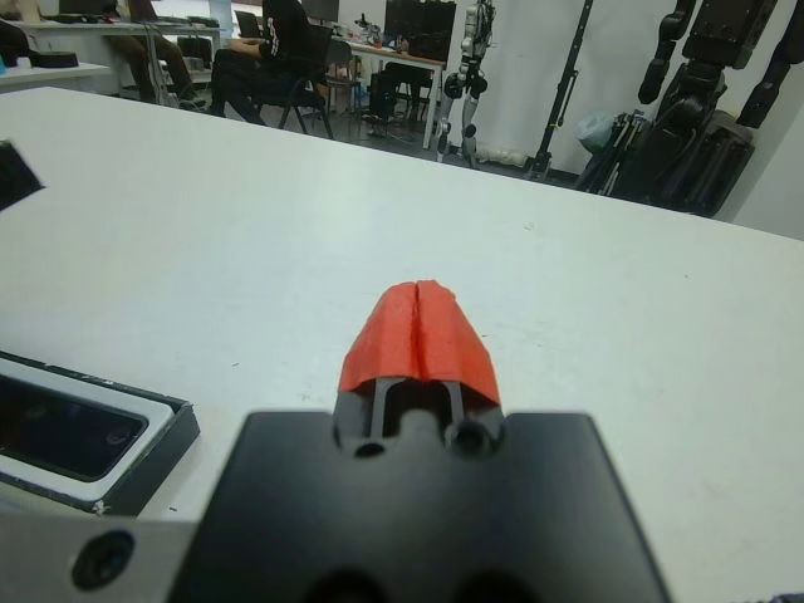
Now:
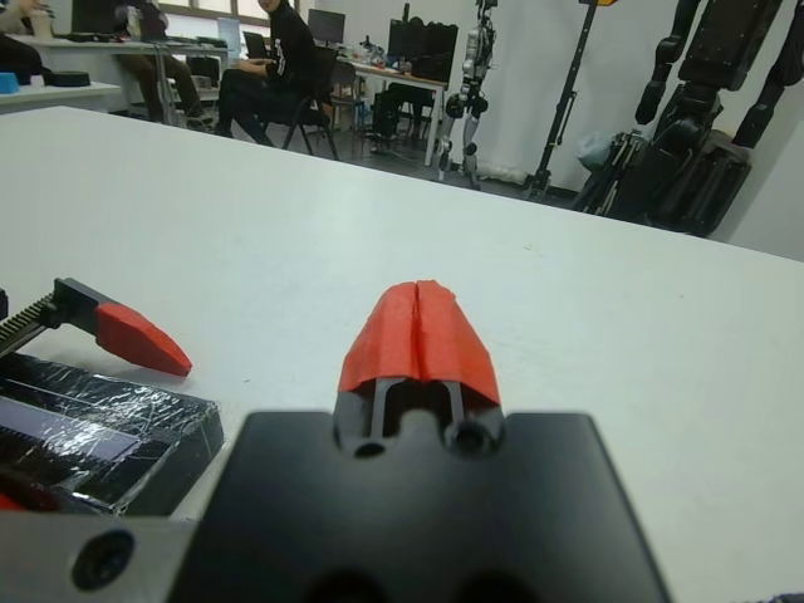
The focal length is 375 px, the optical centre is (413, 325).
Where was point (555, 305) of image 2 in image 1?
[556, 288]
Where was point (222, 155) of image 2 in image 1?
[216, 135]
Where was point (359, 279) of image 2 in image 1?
[356, 263]
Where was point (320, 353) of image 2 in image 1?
[317, 338]
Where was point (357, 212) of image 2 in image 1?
[353, 195]
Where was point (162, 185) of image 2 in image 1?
[153, 167]
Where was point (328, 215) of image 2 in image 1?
[324, 197]
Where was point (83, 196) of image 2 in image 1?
[72, 180]
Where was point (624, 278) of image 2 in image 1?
[627, 260]
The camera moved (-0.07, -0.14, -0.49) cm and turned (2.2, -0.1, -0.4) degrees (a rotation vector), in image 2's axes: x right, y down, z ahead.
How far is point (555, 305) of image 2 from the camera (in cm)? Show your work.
Same point in image 1: (556, 288)
Lens distortion: small
Corrected for the turn = (556, 288) rotated by (-2.2, 0.1, 0.4) degrees = (557, 303)
Disparity in x = 557 − 555 = 2 px, too small to triangulate
Depth ≈ 31.0 cm
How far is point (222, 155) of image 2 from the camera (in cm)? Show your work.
Same point in image 1: (216, 135)
Lens distortion: small
Corrected for the turn = (216, 135) rotated by (-2.2, 0.1, 0.4) degrees = (222, 152)
Disparity in y = 152 − 155 = -3 px, too small to triangulate
Depth ≈ 52.5 cm
